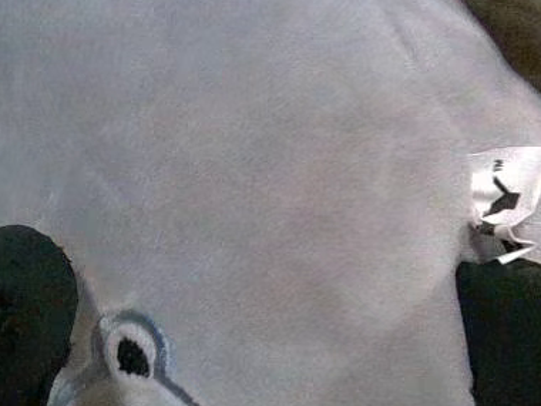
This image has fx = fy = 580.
How far apart are point (293, 392) and the small white tag @ (507, 201) in real space, point to point, in inches? Write numbers in words.
two inches
What's the distance between point (338, 194) and point (33, 261), in inches? Write numbers in words.
two inches
what is distance of point (33, 261) to the camera
[inches] Write numbers in words.
three inches
Tell me the distance between point (195, 137) and point (333, 153). [inches] Write numbers in words.
one inch
